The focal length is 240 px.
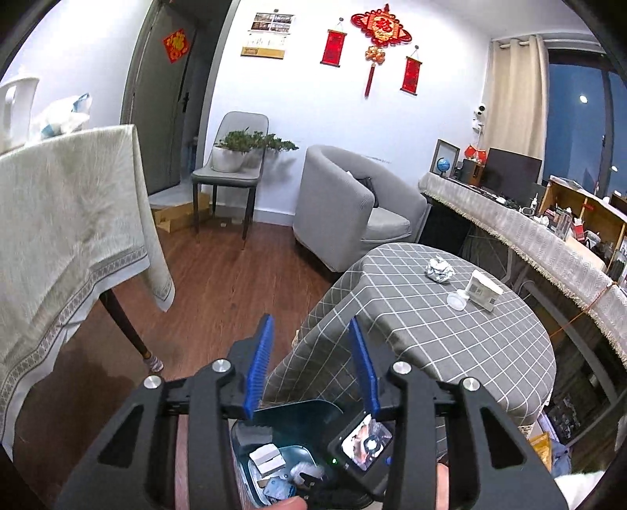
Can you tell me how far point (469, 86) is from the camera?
1.310 metres

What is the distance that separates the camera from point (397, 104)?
1.439m

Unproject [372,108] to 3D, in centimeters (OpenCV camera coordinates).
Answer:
(43.8, -109.7, 146.0)

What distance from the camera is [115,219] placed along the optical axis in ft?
1.013

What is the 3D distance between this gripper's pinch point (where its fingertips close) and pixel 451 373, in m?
0.225

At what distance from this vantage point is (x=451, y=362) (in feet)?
0.820

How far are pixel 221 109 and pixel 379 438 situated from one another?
1.878 metres

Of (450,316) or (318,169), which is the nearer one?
(450,316)

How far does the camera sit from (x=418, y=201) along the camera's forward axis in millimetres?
1379

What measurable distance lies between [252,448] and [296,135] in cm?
173.6

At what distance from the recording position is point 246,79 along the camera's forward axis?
1.296 metres

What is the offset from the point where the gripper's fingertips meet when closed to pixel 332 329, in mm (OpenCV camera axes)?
(34, 77, 245)

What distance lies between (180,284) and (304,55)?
1.658 m

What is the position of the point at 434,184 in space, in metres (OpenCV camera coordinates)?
(0.933, -0.577, 1.606)

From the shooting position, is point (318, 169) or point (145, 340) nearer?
point (145, 340)

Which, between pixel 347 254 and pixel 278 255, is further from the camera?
pixel 278 255

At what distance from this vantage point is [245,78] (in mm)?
1292

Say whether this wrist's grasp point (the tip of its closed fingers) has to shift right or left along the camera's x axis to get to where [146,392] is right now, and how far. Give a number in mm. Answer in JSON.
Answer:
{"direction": "left", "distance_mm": 52}

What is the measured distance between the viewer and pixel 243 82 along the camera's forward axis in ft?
4.289

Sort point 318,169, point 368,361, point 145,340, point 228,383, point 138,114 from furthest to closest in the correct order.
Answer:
point 138,114 > point 318,169 > point 145,340 > point 368,361 > point 228,383

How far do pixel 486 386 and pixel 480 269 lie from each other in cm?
45.0

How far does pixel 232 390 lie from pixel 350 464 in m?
0.192

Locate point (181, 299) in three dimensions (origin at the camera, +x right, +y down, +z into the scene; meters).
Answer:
(-0.570, 0.172, 0.938)

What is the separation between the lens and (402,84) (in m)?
1.355

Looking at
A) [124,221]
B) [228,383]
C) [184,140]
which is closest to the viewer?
[228,383]

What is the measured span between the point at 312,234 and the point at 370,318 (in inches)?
39.82

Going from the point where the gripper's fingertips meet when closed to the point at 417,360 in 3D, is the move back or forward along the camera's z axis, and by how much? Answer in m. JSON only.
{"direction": "forward", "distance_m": 0.125}
